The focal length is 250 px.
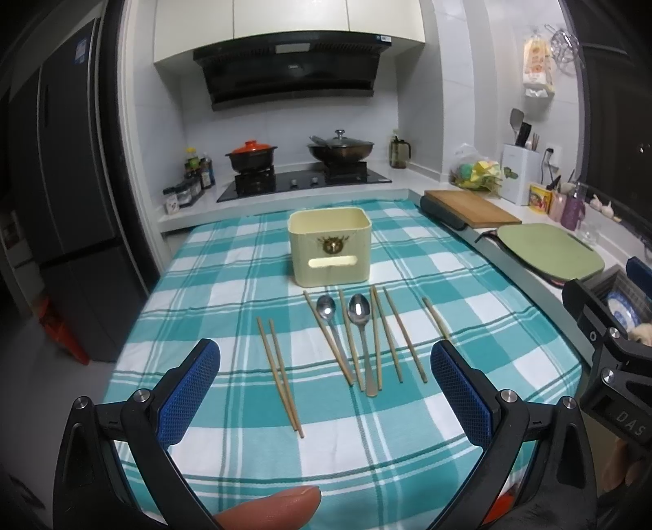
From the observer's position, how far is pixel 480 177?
822 mm

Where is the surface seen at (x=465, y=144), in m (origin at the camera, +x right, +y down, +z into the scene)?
(0.645, -0.570, 0.909)

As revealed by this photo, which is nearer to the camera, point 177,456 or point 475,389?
point 475,389

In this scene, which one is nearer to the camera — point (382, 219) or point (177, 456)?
point (177, 456)

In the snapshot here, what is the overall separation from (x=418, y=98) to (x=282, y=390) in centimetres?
136.0

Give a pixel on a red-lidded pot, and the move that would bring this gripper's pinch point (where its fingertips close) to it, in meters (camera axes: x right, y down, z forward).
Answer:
(250, 155), offset (-0.317, -0.532, 0.848)

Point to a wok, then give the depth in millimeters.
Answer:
(340, 148), 978 millimeters

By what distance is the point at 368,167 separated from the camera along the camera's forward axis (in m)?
1.321

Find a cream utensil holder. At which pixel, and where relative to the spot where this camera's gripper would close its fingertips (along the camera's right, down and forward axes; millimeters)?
(330, 248), offset (12, -74, 339)

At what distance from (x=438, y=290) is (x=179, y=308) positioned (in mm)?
546

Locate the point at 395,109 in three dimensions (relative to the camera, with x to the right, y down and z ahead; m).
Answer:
(0.429, -0.957, 1.241)

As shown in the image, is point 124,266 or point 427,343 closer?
point 427,343

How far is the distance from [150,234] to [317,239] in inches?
28.83

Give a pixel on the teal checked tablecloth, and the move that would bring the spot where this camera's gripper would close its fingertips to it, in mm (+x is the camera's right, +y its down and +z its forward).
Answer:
(228, 285), offset (-213, 0, 405)

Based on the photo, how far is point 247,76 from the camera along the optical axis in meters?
0.910

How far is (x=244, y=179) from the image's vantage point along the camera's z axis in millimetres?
1046

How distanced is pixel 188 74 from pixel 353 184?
1155 mm

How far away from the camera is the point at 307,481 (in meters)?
0.203

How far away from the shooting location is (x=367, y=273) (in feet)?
1.696

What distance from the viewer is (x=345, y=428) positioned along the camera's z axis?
0.262 metres

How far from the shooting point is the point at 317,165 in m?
1.363
